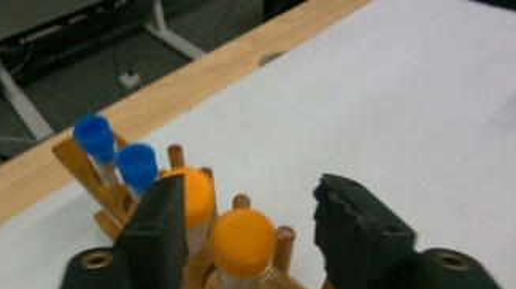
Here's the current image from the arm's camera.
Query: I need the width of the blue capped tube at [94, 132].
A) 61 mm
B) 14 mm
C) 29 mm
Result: B
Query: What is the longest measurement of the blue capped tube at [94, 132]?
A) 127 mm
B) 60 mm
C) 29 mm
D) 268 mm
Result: C
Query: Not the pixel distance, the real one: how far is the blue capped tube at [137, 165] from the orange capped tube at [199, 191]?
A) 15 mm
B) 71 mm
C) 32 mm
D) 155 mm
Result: C
